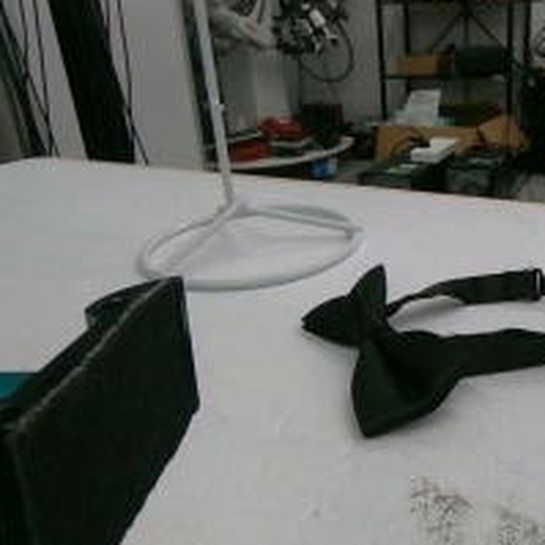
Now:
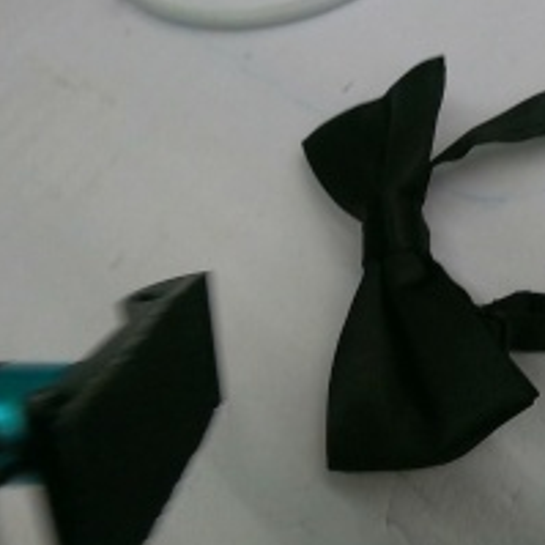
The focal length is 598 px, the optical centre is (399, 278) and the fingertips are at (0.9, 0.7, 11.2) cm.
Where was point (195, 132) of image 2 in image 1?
[224, 328]
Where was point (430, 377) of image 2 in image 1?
[415, 368]
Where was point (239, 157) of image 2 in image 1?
[257, 334]
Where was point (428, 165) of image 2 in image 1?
[384, 309]
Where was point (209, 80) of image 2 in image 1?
[228, 308]
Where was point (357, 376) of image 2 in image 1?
[370, 385]
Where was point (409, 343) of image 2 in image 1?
[399, 360]
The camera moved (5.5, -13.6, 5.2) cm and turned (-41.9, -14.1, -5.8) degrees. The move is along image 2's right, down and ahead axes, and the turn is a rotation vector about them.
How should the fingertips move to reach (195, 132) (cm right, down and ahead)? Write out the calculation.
Same point in image 1: (224, 328)
Lens distortion: small
With the camera's turn undone = (224, 328) rotated by (41.9, 14.1, 5.8) degrees = (380, -183)
Disparity in y = -183 - 132 = -315 px
Pixels from centre = -183 - 278 = -461 px
Depth = (focal length * move down - pixels from centre * move ahead) / disparity = (598 * (-13.6) - (-461) * 5.2) / (-315) = (-8132.8 - (-2397.2)) / (-315) = -5735.6 / (-315) = 18.2 cm
Right of the camera = (x - centre x) * depth / focal length = (195 - 399) * 18.2 / 598 = -6.2 cm
Down from the camera = (y - centre y) * depth / focal length = (132 - 278) * 18.2 / 598 = -4.4 cm
Offset = (right, down, depth) - fingertips = (-6.2, -4.4, 18.2) - (0.9, 0.7, 11.2) = (-7.1, -5.1, 7.0) cm
Between the fingers? no
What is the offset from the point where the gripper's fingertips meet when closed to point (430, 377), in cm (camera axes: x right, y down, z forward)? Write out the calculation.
Same point in image 1: (415, 368)
Lens distortion: small
With the camera's turn undone = (415, 368) rotated by (41.9, 14.1, 5.8) degrees = (607, -113)
Disparity in y = -113 - 377 = -490 px
Pixels from centre = -113 - 278 = -391 px
Depth = (focal length * move down - pixels from centre * move ahead) / disparity = (598 * (-13.6) - (-391) * 5.2) / (-490) = (-8132.8 - (-2033.2)) / (-490) = -6099.6 / (-490) = 12.4 cm
Right of the camera = (x - centre x) * depth / focal length = (430 - 399) * 12.4 / 598 = 0.6 cm
Down from the camera = (y - centre y) * depth / focal length = (377 - 278) * 12.4 / 598 = 2.1 cm
Offset = (right, down, depth) - fingertips = (0.6, 2.1, 12.4) - (0.9, 0.7, 11.2) = (-0.3, 1.4, 1.2) cm
Between the fingers? maybe
